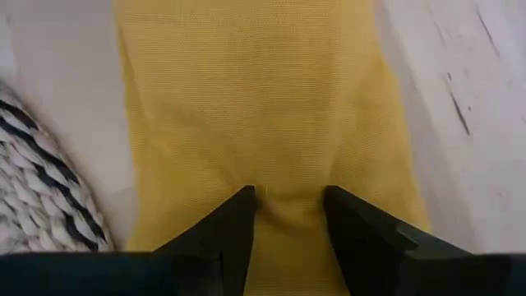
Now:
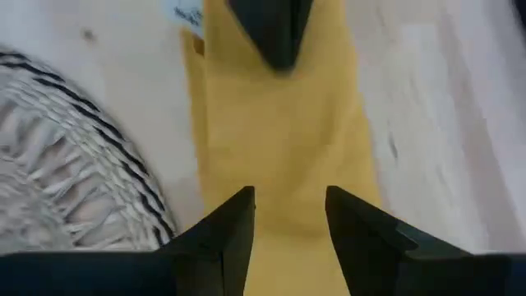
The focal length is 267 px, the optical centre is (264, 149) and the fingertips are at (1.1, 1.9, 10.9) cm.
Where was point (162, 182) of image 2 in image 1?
[100, 193]
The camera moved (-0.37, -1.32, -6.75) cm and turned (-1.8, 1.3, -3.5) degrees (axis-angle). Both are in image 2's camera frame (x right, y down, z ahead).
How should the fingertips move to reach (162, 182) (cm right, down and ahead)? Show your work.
In image 1: (100, 193)
Lens distortion: small
Without the rotation = (100, 193) rotated by (1.8, -1.3, 3.5) degrees = (90, 175)
Parallax in x = 90 - 162 = -72 px
Pixels from centre = 90 - 264 = -174 px
Depth = (focal length * move right - pixels from centre * move ahead) / parallax = (267 * (-0.37) - (-174) * (-6.75)) / (-72) = (-98.79 - 1174.5) / (-72) = -1273.29 / (-72) = 17.7 cm
Right of the camera = (x - centre x) * depth / focal length = (162 - 264) * 17.7 / 267 = -6.8 cm
Down from the camera = (y - centre y) * depth / focal length = (182 - 149) * 17.7 / 267 = 2.2 cm
Offset = (right, down, depth) - fingertips = (-6.8, 2.2, 17.7) - (1.1, 1.9, 10.9) = (-7.9, 0.3, 6.8) cm
Between the fingers? no
